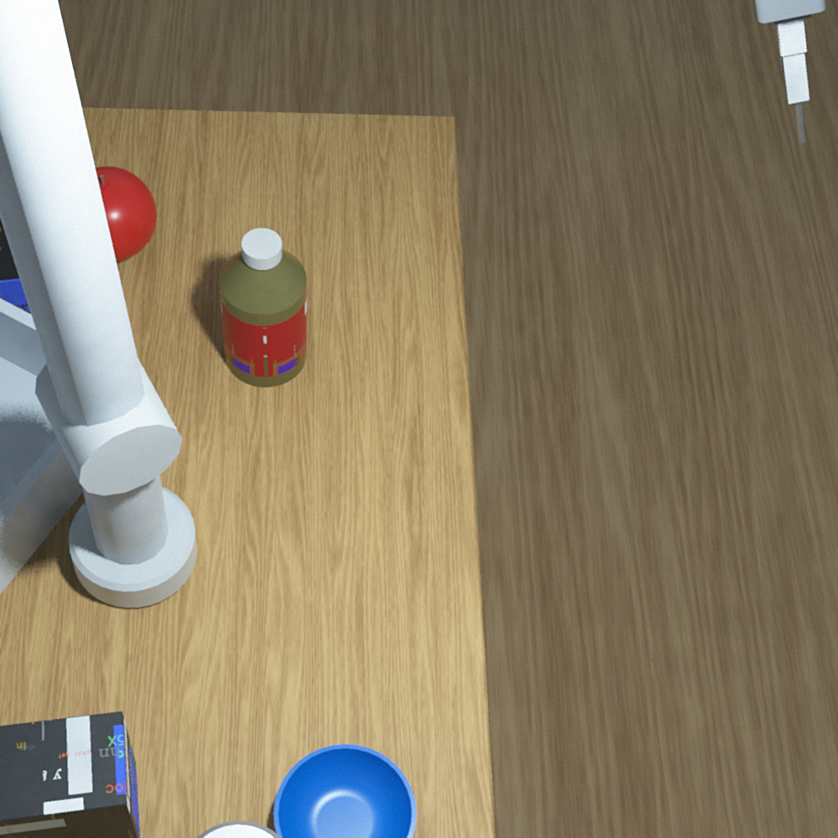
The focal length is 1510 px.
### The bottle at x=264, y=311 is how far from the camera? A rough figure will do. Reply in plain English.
Looks like 1151 mm.

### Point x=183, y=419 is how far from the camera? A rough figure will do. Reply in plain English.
Looks like 1213 mm.

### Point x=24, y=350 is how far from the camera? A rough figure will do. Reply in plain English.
Looks like 1198 mm.

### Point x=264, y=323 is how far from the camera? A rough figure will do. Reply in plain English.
Looks like 1162 mm.

